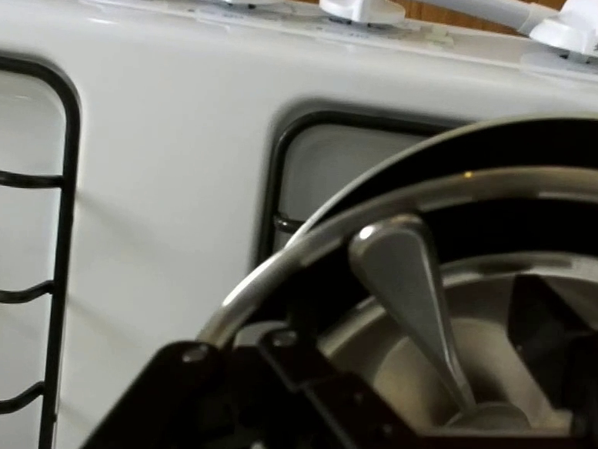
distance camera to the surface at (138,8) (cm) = 30.4
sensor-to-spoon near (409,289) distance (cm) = 15.4
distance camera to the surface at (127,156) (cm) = 29.0
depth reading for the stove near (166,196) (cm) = 29.1
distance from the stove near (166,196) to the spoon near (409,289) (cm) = 17.2
